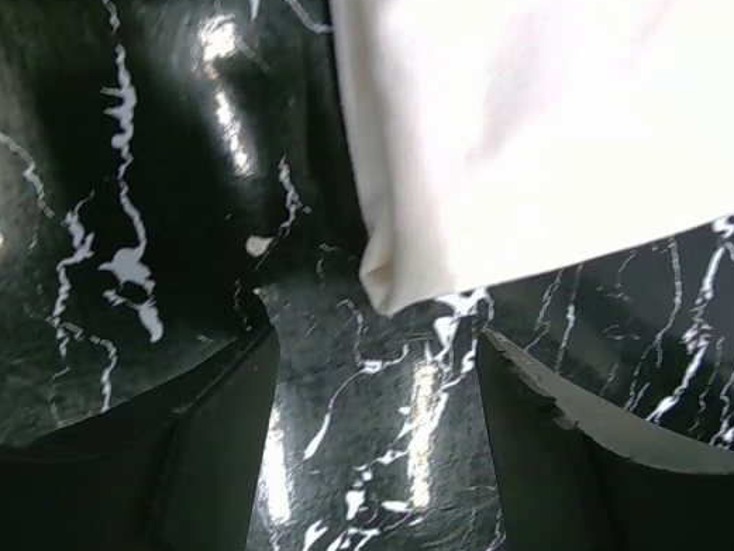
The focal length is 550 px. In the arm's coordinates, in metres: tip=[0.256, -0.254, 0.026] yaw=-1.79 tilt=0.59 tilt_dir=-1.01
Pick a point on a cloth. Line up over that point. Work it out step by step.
Cloth: pixel (565, 99)
Going straight down, the gripper lands at: (352, 318)
Error right in the picture ~ 0.044 m
Error up in the picture ~ 0.064 m
Picture right, in the arm's axes = (cos(yaw), sin(yaw)) = (cos(-1.79), sin(-1.79)) = (-0.217, -0.976)
Picture up, in the arm's axes = (-sin(yaw), cos(yaw)) = (0.976, -0.217)
Move = error right * picture right + error up * picture up = 0.044 * (-0.217, -0.976) + 0.064 * (0.976, -0.217) = (0.053, -0.057) m
Target = tip + move = (0.256, -0.254) + (0.053, -0.057) = (0.309, -0.311) m
Length of the move = sqrt(0.053**2 + (-0.057)**2) = 0.078 m
Lined up already (within 0.02 m)? 0.078 >= 0.02, so no
